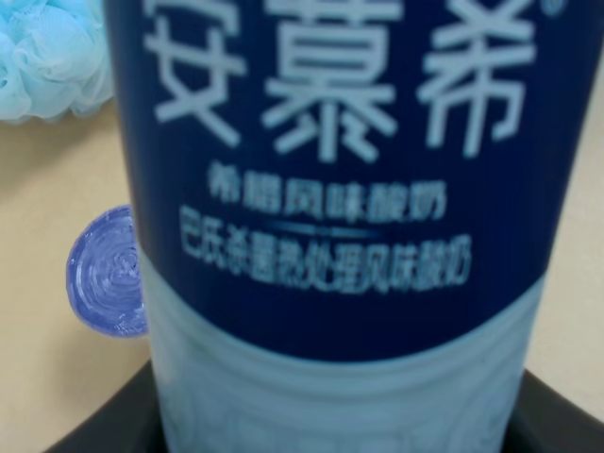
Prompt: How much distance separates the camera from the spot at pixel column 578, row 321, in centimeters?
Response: ~35.7 centimeters.

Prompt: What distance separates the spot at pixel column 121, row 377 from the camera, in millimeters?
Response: ~376 millimeters.

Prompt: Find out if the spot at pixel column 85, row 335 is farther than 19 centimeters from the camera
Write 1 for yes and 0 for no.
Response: 1

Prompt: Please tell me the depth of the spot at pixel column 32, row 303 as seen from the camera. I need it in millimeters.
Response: ~396 millimeters.

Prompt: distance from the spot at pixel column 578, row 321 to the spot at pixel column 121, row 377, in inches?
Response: ~11.4 inches.

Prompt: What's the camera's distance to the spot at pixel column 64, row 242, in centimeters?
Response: ~40.6 centimeters.

